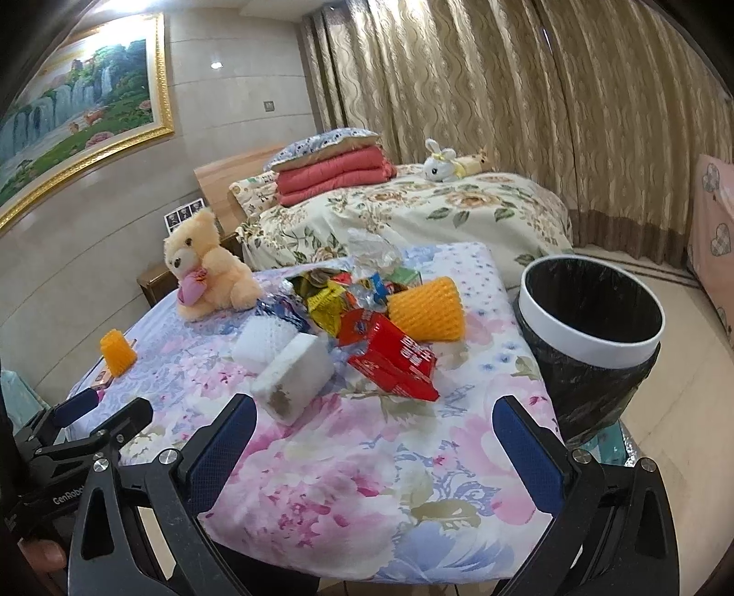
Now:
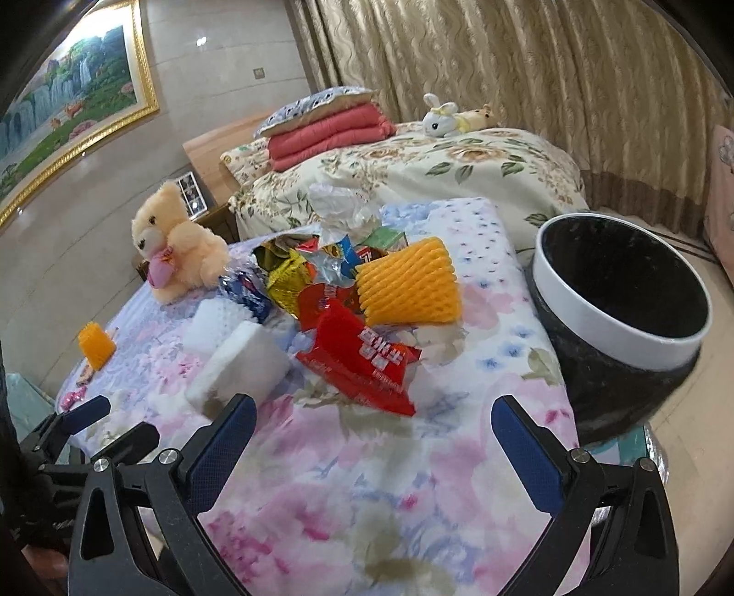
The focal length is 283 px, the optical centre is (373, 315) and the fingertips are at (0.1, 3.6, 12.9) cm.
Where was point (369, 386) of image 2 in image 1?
[407, 377]
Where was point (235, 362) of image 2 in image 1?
[298, 364]
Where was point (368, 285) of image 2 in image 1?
[397, 311]
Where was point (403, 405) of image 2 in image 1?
[430, 392]
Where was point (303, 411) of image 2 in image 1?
[351, 402]
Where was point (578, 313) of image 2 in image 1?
[552, 331]
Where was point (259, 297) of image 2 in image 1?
[299, 318]
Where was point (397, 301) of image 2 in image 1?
[418, 323]
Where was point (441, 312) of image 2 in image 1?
[450, 332]
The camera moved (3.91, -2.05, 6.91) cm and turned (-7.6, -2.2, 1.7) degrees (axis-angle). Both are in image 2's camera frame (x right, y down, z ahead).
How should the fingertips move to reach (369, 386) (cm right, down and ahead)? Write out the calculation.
Same point in image 1: (407, 377)
Lens distortion: small
Without the rotation = (407, 377) rotated by (7.6, 2.2, -1.7) degrees = (419, 338)
Disparity in x = 419 - 369 = 50 px
Pixels from centre = 419 - 373 = 46 px
Depth = (focal length * move right - pixels from centre * move ahead) / disparity = (283 * 3.91 - 46 * 6.91) / 50 = (1106.53 - 317.86) / 50 = 788.67 / 50 = 15.8 cm
Right of the camera = (x - centre x) * depth / focal length = (369 - 373) * 15.8 / 283 = -0.2 cm
Down from the camera = (y - centre y) * depth / focal length = (386 - 315) * 15.8 / 283 = 4.0 cm
Offset = (right, down, depth) - fingertips = (-0.2, 4.0, 15.8) - (0.1, 3.6, 12.9) = (-0.3, 0.4, 2.9) cm
Between the fingers? no
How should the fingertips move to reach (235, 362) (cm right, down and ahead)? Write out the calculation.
Same point in image 1: (298, 364)
Lens distortion: too large to triangulate
Depth by eye ≈ 17.6 cm
Right of the camera ≈ -9.5 cm
Down from the camera ≈ 3.3 cm
Offset = (right, down, depth) - fingertips = (-9.5, 3.3, 17.6) - (0.1, 3.6, 12.9) = (-9.6, -0.3, 4.7) cm
Between the fingers? no
